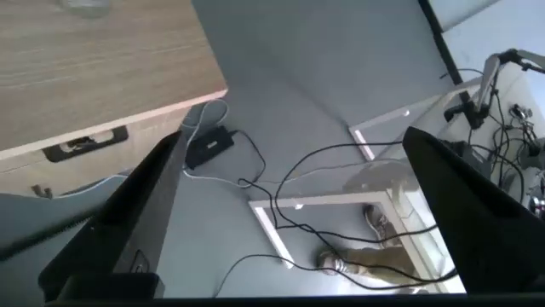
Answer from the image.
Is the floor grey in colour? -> Yes, it is grey.
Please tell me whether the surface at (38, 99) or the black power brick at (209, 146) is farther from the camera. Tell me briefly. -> It would be the black power brick at (209, 146).
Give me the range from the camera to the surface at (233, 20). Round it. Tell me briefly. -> Around 143 cm.
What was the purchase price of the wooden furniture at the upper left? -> The photo cannot show that.
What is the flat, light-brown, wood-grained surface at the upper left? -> A tabletop or cabinet top.
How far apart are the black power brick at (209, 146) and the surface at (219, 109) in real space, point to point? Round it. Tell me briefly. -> Around 22 cm, point to point.
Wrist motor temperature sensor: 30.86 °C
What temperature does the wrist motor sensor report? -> 30.86 °C
